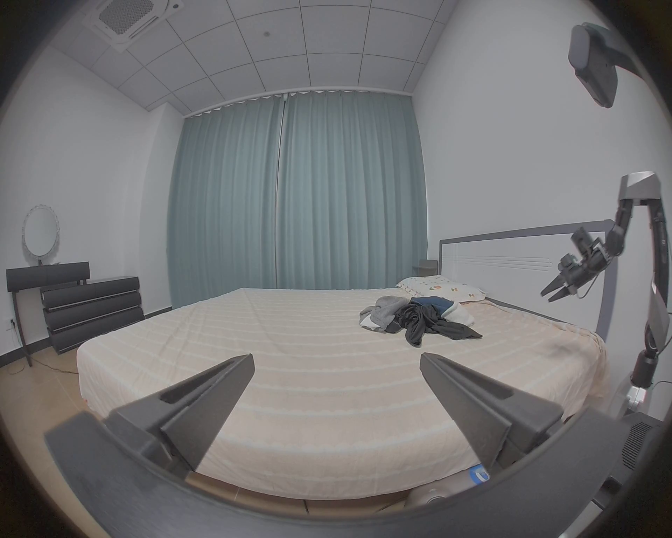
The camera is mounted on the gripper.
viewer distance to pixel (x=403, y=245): 1.968 meters
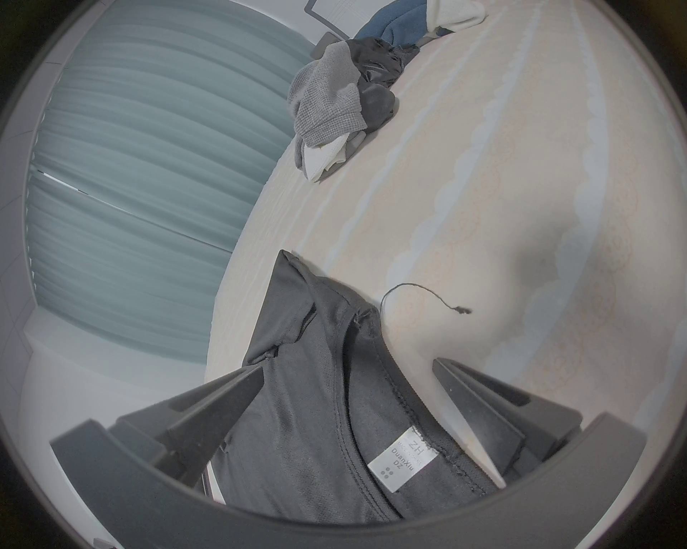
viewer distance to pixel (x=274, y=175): 0.775 meters
